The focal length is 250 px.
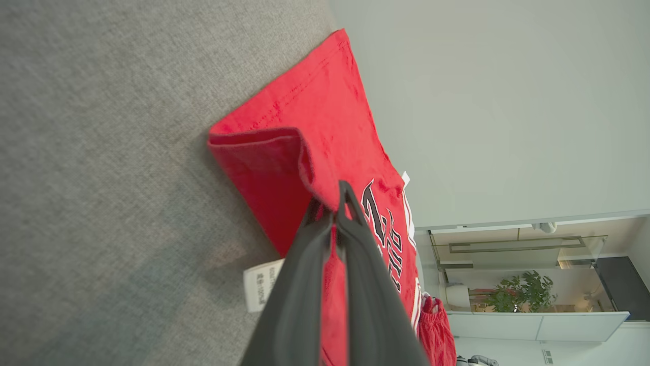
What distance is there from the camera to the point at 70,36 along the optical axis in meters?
0.07

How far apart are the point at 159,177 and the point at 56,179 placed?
2.9cm

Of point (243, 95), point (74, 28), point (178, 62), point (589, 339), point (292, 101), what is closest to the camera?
point (74, 28)

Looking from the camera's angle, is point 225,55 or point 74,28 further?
point 225,55

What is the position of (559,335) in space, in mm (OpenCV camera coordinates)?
(2994, 2056, 3001)

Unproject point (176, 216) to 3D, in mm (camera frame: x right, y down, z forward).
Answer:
(-59, 16, 97)

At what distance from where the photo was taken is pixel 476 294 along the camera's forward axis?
405.3 centimetres

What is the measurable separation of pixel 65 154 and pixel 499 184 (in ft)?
3.10

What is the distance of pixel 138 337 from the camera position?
8.4cm

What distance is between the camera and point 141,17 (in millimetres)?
91

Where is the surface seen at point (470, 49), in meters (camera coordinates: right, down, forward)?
(0.326, -0.285, 0.551)

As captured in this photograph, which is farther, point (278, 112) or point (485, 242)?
point (485, 242)

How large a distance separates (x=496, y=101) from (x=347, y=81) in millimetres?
535

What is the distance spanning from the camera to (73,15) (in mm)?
73

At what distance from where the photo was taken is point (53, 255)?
0.221ft

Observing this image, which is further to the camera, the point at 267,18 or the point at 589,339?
the point at 589,339

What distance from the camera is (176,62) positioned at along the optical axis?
0.10 meters

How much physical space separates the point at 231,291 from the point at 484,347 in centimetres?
453.0

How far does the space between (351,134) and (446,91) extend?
49.9 centimetres

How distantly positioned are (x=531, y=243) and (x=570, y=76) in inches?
168.25

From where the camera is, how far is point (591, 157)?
640 millimetres

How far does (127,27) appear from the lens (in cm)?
8.7

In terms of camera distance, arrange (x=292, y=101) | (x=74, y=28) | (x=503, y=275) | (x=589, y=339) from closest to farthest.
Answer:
(x=74, y=28), (x=292, y=101), (x=589, y=339), (x=503, y=275)
